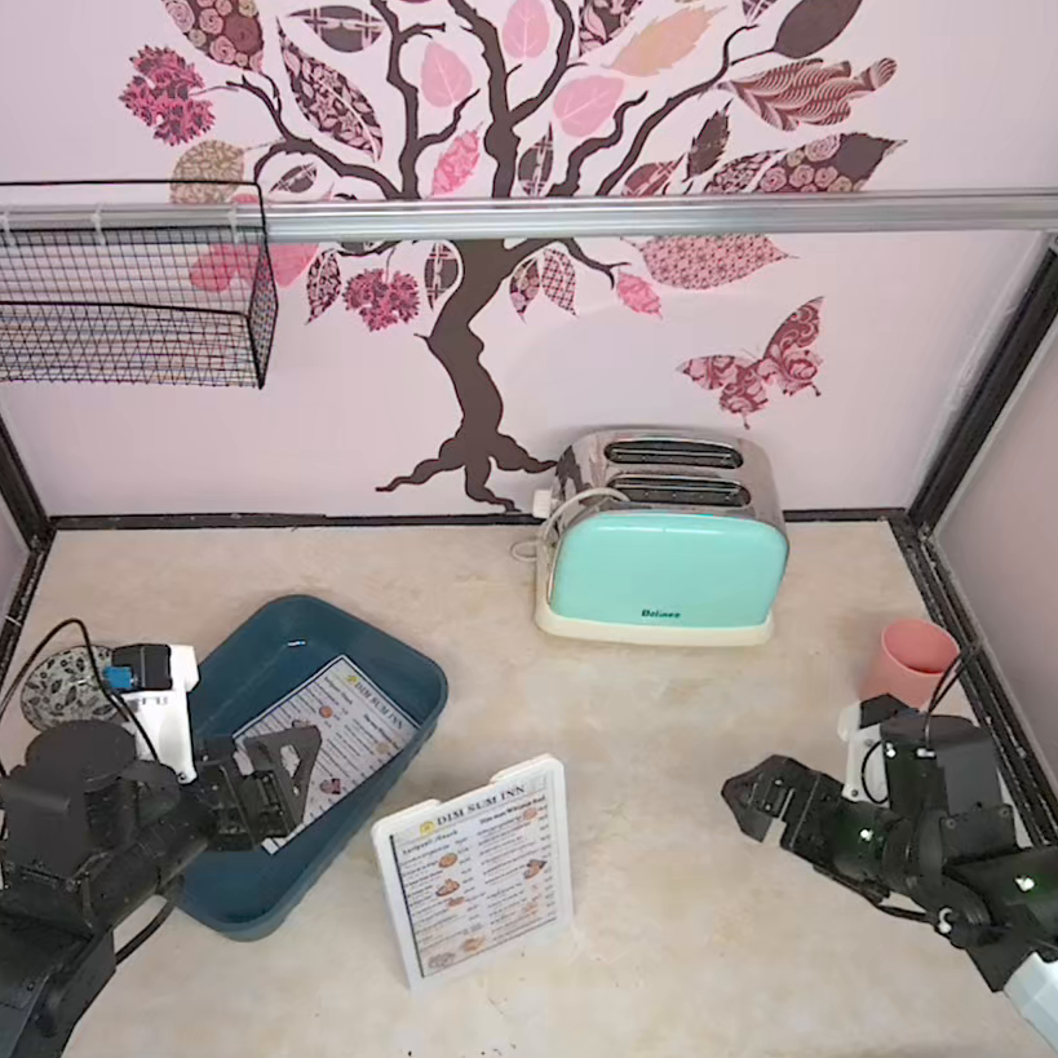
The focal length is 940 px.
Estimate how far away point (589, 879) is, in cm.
93.2
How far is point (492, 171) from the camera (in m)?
0.933
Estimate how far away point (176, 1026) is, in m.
0.840
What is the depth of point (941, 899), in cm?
56.4
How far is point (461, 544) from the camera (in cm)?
122.9
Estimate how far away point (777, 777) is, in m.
0.712
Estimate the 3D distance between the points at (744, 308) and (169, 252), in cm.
63.1
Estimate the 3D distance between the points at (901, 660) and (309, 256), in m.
0.751
